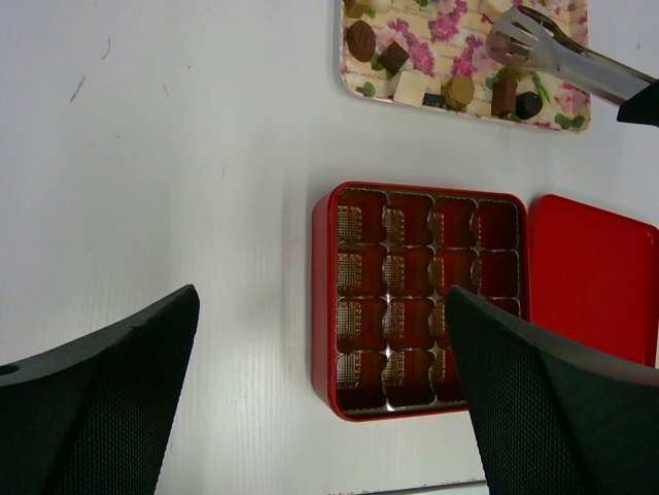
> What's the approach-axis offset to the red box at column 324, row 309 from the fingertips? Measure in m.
0.082
